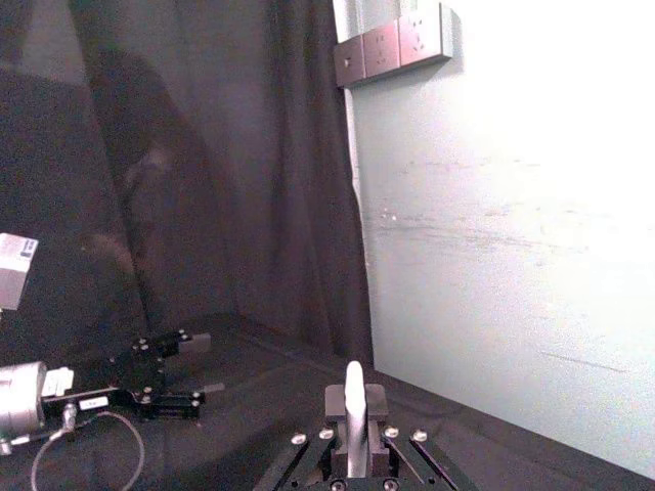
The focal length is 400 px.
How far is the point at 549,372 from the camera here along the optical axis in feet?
2.334

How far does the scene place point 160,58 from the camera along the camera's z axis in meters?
0.756

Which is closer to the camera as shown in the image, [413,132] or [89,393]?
[89,393]

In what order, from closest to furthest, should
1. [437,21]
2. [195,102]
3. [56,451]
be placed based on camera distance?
[56,451] < [437,21] < [195,102]

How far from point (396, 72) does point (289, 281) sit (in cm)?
51.2

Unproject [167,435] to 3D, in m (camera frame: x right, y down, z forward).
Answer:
(-0.192, 0.228, 0.482)

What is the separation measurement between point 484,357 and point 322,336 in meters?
0.377

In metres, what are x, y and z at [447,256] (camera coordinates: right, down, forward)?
(0.246, 0.020, 0.819)

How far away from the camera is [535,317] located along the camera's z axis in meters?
0.710

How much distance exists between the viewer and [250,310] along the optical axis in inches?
37.04

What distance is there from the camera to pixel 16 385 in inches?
13.21

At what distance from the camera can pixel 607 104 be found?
0.577m

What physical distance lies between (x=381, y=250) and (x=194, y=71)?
0.549 metres

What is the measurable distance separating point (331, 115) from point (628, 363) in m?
0.723

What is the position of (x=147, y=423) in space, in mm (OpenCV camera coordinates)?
(-228, 227, 510)

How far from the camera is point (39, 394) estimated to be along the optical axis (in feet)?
1.124

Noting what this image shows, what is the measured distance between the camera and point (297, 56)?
2.864 ft

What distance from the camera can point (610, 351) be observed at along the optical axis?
24.98 inches

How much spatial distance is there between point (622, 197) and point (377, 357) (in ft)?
2.092

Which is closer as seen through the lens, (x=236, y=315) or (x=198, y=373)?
(x=198, y=373)

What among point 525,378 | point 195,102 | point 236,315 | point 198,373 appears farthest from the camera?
point 236,315

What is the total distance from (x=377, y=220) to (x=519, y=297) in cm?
35.0

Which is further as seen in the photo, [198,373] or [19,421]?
[198,373]
